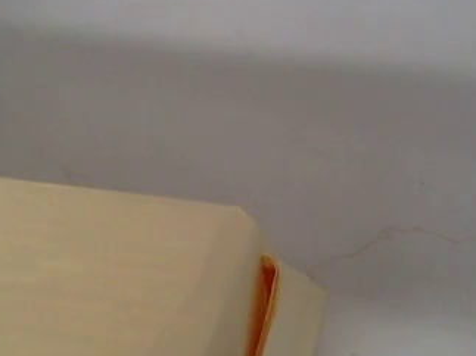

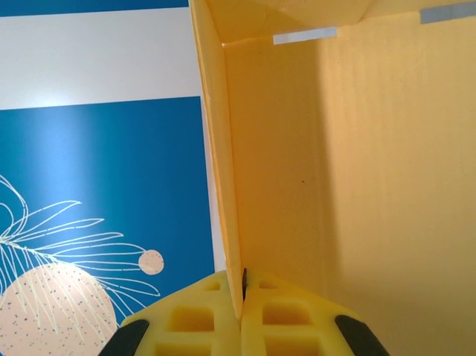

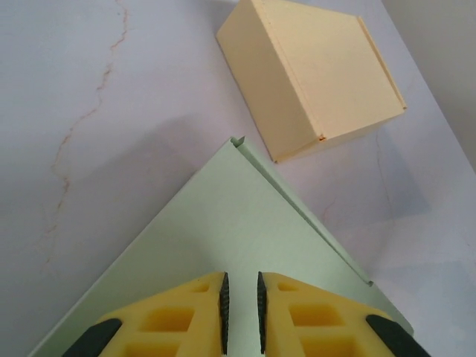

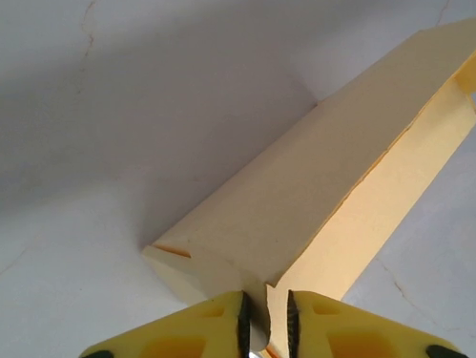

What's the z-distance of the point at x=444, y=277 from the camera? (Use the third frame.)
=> 0.295 m
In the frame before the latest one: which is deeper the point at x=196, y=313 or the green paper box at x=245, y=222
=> The green paper box at x=245, y=222
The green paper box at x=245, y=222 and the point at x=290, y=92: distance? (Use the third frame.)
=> 0.094 m
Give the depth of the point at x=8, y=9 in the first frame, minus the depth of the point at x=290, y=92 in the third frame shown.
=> 0.065 m
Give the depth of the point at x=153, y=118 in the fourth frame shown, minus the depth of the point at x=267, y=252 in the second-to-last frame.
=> 0.099 m
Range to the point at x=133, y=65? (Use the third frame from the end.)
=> 0.402 m
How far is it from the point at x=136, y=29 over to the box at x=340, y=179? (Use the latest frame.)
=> 0.170 m
